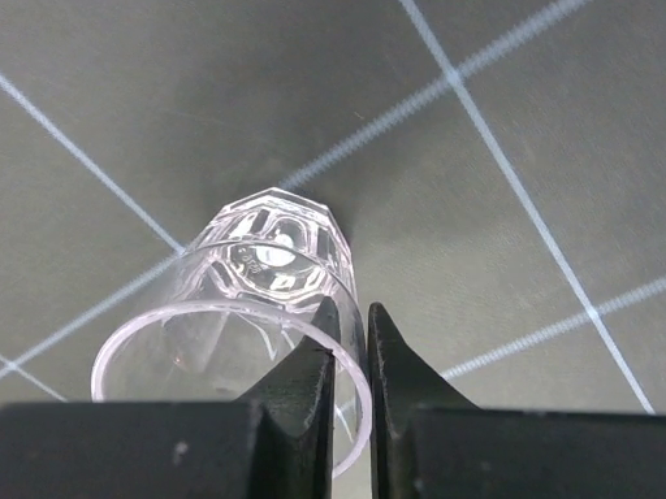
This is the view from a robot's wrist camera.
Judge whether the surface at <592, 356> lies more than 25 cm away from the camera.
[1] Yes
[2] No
[2]
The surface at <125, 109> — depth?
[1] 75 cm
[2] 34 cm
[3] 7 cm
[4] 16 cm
[4]
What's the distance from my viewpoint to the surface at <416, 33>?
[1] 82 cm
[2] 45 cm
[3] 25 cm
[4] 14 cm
[4]
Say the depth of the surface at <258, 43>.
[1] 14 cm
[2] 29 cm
[1]
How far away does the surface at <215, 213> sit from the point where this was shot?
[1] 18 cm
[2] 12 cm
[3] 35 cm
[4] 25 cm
[1]
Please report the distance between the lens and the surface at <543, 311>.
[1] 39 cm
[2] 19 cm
[2]
